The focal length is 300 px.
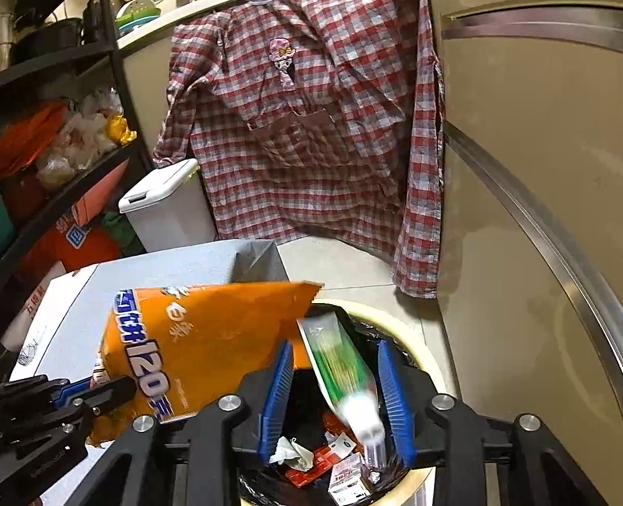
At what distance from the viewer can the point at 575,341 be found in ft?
0.466

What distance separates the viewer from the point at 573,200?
0.468 feet

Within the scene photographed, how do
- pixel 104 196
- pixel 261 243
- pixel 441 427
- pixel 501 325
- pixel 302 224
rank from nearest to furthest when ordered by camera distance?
pixel 441 427
pixel 501 325
pixel 261 243
pixel 104 196
pixel 302 224

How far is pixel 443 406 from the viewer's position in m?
0.068

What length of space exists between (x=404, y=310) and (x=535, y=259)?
0.503m

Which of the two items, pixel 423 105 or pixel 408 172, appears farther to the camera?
pixel 408 172

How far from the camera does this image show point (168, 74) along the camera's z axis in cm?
69.4

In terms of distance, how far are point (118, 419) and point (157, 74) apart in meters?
0.922

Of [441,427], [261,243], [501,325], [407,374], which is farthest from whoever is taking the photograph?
[261,243]

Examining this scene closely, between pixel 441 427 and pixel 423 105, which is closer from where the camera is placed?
pixel 441 427

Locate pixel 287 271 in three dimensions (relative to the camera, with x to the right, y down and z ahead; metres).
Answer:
(-0.072, 0.054, 0.899)

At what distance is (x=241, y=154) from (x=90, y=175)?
1.523ft

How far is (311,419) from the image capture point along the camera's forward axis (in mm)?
441

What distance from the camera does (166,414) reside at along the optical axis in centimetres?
17.6

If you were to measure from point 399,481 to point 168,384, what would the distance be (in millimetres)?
207

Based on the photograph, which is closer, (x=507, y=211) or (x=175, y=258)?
(x=507, y=211)

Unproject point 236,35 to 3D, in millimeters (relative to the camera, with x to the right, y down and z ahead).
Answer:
(-220, -606, 639)

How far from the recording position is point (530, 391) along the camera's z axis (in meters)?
0.201

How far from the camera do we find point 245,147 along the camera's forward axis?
85.5 centimetres

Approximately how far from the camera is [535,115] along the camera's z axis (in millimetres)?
172

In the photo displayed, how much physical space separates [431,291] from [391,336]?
0.295 metres

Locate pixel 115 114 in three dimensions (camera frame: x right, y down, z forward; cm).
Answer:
(-64.2, -45.9, 73.1)

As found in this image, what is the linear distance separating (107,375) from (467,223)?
433mm
